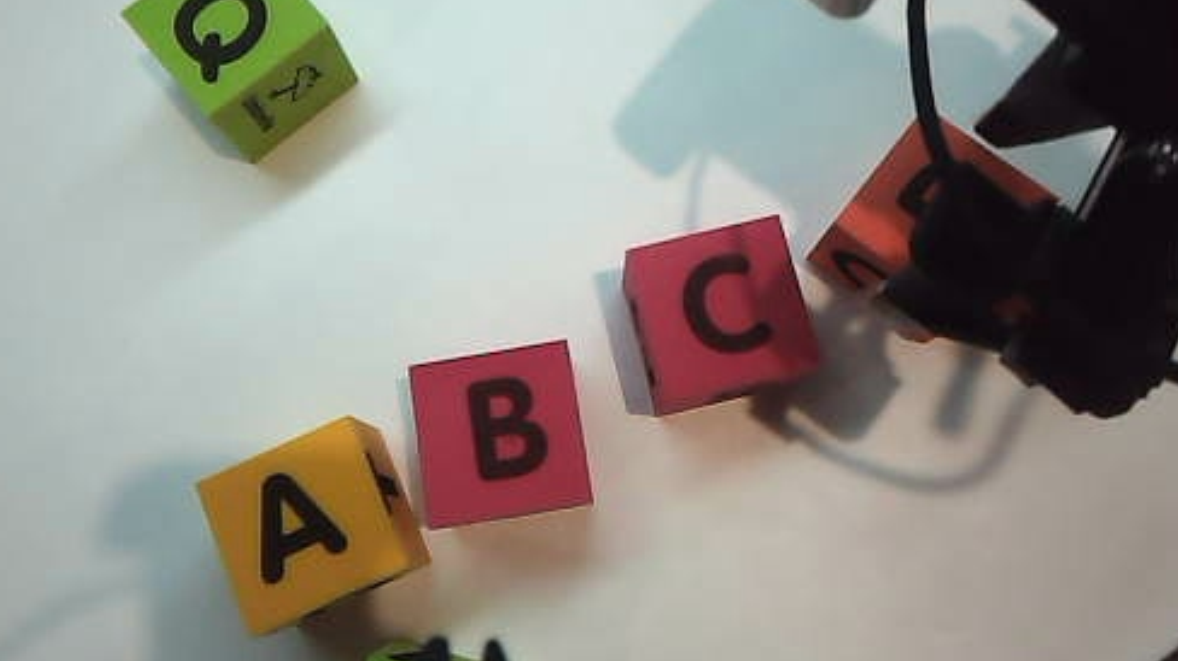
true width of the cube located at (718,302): 2 in.
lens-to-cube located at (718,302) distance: 14 in.
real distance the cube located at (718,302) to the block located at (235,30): 7 in.
